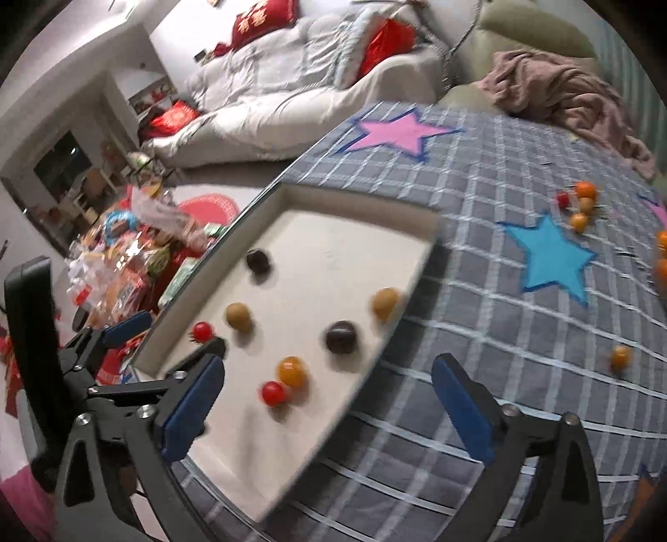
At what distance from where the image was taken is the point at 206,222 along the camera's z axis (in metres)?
0.75

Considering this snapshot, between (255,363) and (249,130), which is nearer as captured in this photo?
(255,363)

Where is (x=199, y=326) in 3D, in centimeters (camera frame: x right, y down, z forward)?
(-12.1, 3.9, 22.1)

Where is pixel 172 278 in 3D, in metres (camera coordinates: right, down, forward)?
(-0.396, -0.017, 0.573)

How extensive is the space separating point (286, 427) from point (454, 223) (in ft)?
0.80

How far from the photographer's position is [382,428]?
0.508 feet

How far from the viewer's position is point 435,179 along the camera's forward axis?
28.4 centimetres

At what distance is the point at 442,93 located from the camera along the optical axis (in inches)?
26.46

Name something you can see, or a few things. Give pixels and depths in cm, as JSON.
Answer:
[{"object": "grey cloth", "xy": [480, 200], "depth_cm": 24.6}]

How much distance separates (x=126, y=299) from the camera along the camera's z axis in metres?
0.48

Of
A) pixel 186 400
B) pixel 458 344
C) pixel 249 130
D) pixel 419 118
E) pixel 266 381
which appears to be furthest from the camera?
pixel 249 130

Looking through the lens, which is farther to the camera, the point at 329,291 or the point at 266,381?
the point at 329,291

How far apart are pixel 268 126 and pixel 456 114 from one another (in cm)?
102.0

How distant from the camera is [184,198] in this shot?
1.85m

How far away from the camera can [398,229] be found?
24.8 centimetres

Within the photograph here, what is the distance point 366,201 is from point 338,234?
45mm

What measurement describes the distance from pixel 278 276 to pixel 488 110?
2.544ft

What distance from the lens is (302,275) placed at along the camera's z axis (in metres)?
0.25
